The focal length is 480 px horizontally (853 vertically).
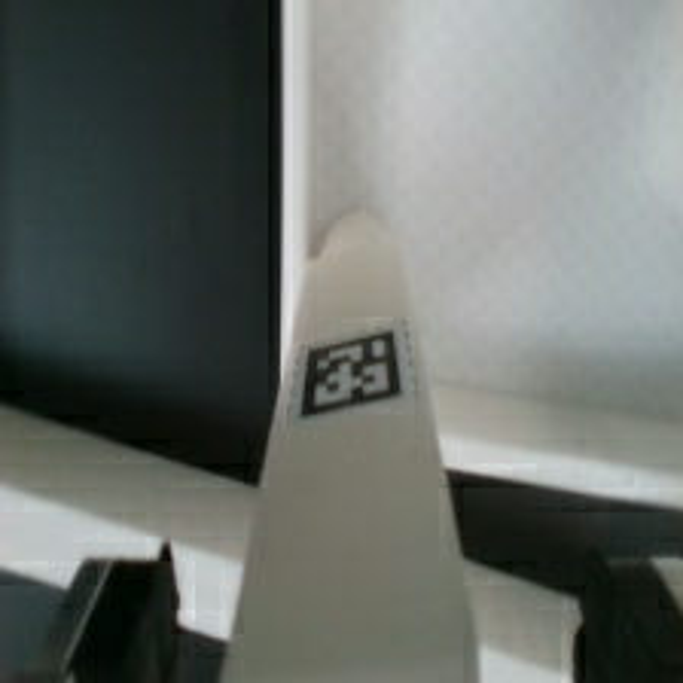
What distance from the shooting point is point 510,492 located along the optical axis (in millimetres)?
201

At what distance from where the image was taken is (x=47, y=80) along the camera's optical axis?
17.5cm

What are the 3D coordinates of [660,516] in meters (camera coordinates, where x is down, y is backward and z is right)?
(0.042, -0.199, 0.130)

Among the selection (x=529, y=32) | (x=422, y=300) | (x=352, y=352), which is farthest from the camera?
(x=422, y=300)

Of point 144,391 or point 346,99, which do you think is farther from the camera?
point 144,391

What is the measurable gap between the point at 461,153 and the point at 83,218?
14.3 cm

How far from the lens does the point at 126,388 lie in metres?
0.199

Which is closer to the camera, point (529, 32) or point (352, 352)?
point (352, 352)

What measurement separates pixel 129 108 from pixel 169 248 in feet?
0.103

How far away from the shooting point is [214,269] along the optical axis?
0.187 metres

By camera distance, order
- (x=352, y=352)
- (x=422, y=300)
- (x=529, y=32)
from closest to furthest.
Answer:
(x=352, y=352) < (x=529, y=32) < (x=422, y=300)

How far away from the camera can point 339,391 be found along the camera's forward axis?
0.098 metres

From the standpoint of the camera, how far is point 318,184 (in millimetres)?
178

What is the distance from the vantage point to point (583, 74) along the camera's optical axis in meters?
0.167

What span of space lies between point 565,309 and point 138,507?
17.0 cm

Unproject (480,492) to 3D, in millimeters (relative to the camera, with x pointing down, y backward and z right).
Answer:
(37, -202, 56)

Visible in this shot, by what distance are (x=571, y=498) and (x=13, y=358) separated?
23.2 cm

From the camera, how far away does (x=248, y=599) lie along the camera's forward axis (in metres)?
0.065

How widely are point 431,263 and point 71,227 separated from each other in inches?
5.45

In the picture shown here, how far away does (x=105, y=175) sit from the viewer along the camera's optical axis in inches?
7.15

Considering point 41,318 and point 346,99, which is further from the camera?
point 41,318

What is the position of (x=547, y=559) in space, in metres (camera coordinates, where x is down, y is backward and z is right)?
(0.054, -0.207, 0.086)

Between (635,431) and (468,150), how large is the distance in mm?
92
